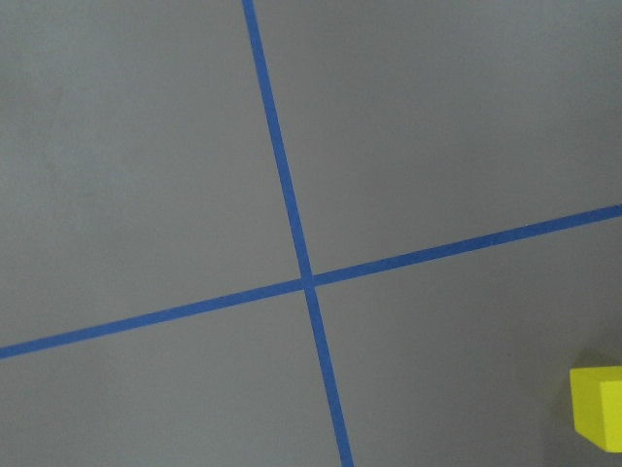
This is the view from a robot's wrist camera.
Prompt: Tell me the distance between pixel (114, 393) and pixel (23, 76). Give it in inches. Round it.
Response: 12 inches

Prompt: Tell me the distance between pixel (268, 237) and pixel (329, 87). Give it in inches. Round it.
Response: 6 inches

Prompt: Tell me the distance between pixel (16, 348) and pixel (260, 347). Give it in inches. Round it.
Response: 9 inches

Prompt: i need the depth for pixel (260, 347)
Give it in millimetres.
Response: 398 millimetres

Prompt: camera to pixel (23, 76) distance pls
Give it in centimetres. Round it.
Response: 44 centimetres

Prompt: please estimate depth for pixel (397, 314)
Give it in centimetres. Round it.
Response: 39 centimetres

